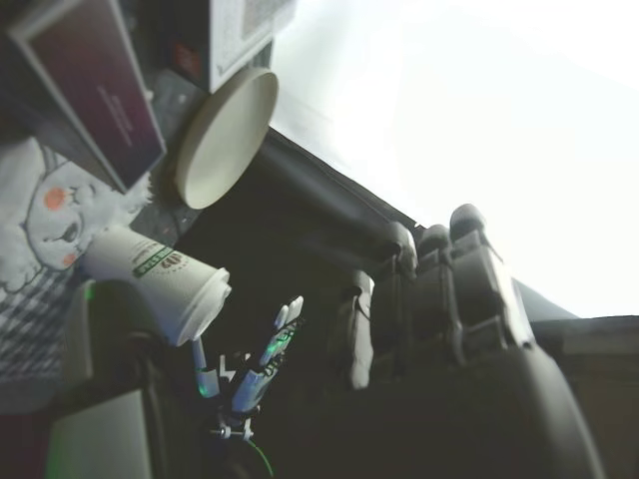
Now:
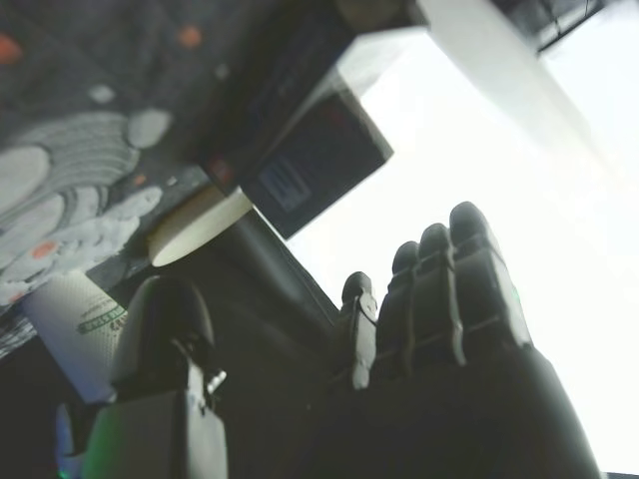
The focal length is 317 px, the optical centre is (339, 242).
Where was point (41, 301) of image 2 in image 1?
[95, 259]
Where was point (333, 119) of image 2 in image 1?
out of view
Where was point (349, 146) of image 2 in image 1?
out of view
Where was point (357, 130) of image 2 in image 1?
out of view
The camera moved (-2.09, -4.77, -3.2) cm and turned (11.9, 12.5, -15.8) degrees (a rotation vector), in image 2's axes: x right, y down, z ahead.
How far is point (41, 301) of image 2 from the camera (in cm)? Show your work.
Match in image 1: (95, 259)
Lens distortion: too large to triangulate
Estimated depth ≈ 23.3 cm
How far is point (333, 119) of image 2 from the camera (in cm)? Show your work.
Match in image 1: out of view, so can't triangulate
Estimated depth ≈ 19.2 cm
